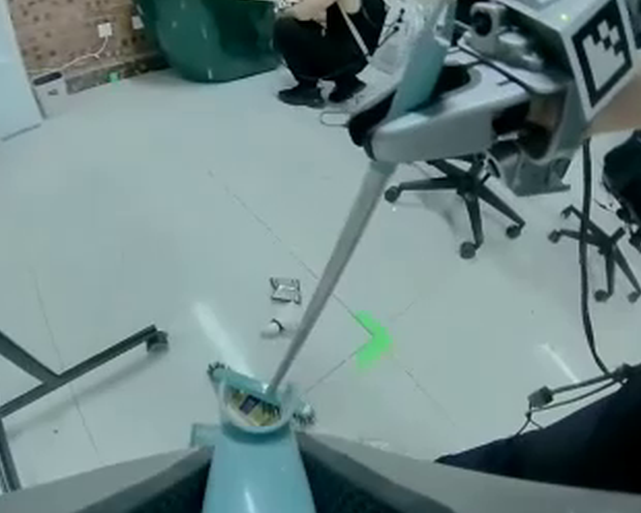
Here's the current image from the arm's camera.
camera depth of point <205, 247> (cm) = 96
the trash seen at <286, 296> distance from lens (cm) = 89
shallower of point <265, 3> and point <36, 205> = point <36, 205>
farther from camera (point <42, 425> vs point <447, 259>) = point <447, 259>
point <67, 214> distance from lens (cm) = 91
